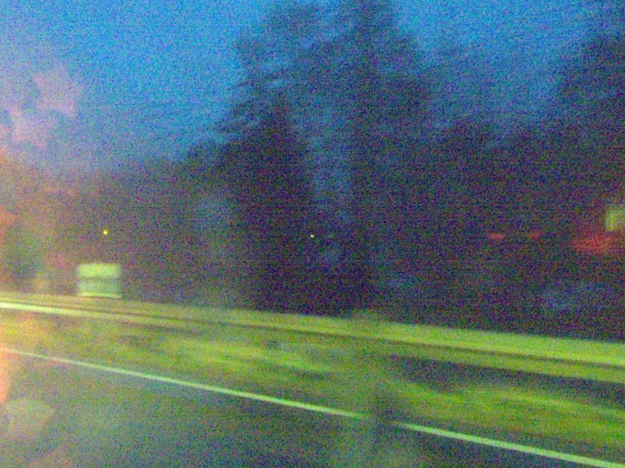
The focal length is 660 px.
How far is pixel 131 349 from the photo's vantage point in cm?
4377

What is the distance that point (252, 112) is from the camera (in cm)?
5652

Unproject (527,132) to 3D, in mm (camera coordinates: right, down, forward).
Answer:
(10973, -5086, 34989)

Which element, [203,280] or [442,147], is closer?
[442,147]

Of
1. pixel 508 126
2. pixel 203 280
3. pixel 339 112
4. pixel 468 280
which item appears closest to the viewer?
pixel 468 280

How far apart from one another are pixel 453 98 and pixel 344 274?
19.8m

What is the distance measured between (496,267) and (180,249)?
3964 cm

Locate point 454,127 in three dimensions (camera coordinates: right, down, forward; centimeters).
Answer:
(622, -458, 2986)

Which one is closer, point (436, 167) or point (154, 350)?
point (436, 167)

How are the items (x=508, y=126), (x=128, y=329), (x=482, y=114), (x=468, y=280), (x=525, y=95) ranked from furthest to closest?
(x=525, y=95) > (x=508, y=126) > (x=482, y=114) > (x=468, y=280) > (x=128, y=329)

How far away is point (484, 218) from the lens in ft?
104

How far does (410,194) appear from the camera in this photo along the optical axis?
3210cm

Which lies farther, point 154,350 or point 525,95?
point 154,350

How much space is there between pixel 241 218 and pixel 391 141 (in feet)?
65.7

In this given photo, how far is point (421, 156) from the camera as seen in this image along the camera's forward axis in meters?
33.9

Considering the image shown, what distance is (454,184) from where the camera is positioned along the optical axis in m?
29.7

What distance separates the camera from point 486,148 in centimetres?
2808

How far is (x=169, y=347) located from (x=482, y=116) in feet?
77.8

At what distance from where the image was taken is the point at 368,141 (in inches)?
1881

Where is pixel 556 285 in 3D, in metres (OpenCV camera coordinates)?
(13.17, 2.72, 37.12)

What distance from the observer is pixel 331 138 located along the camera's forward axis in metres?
49.6

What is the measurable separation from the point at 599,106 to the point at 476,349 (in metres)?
19.1

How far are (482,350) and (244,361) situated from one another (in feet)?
52.0
